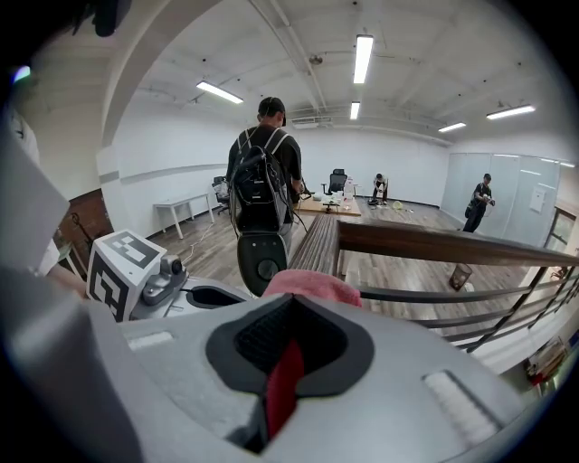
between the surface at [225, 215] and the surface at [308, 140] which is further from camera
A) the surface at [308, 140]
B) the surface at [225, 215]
A)
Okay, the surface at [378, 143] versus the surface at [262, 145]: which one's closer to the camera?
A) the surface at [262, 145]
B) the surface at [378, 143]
A)
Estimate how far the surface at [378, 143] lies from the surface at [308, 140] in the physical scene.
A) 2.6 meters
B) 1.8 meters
A)
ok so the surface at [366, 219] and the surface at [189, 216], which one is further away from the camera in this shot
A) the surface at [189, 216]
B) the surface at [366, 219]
A)
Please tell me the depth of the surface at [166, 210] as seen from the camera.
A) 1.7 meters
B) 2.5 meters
B)
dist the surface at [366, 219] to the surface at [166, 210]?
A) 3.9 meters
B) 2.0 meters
A)
